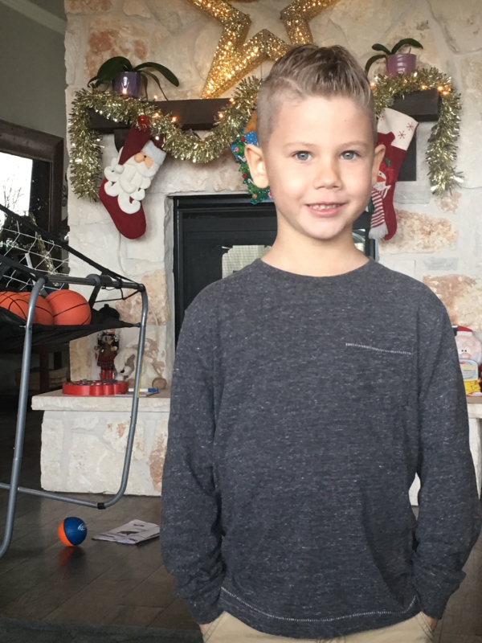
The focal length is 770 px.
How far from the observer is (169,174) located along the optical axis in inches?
132

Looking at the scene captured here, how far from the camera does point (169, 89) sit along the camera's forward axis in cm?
331

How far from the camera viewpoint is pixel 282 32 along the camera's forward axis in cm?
321

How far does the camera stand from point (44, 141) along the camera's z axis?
5.90 m

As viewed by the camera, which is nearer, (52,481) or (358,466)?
(358,466)

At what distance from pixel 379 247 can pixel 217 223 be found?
0.73 metres

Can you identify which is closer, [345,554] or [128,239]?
[345,554]

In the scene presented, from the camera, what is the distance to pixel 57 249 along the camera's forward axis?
18.6ft

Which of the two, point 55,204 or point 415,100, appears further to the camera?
point 55,204

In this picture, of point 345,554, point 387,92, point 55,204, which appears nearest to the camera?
point 345,554

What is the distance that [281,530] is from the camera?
869mm

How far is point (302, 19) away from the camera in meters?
3.12

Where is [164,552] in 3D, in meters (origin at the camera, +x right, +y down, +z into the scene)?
(-0.09, 0.28, 0.92)

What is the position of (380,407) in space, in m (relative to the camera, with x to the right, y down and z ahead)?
(0.16, 0.10, 0.88)

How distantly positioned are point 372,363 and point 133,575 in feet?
5.00

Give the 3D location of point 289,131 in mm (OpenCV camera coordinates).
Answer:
(56, -221, 900)

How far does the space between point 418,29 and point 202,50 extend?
892mm

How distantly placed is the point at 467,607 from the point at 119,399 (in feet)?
5.26

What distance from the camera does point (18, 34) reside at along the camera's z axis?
18.6 ft

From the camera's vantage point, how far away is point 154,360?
3.40m

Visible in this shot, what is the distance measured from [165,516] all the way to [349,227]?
410mm

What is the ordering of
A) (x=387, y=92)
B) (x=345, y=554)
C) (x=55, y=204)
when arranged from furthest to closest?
(x=55, y=204) > (x=387, y=92) > (x=345, y=554)

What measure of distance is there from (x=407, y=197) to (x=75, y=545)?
6.06ft
